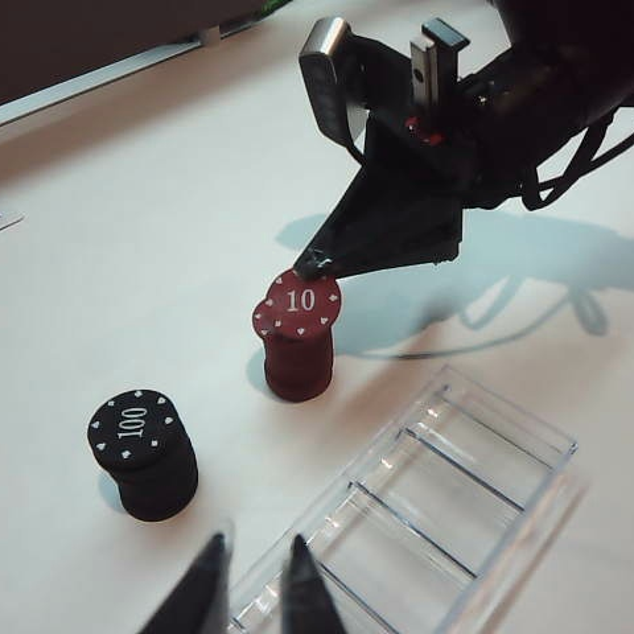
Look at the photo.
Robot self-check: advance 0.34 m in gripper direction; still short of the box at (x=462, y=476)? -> no
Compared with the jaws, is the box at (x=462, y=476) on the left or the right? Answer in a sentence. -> Relative to the end effector, the box at (x=462, y=476) falls on the right.
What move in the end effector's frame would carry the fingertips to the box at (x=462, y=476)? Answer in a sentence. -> You'd move 0.082 m to the right, 0.137 m down and 0.163 m forward.
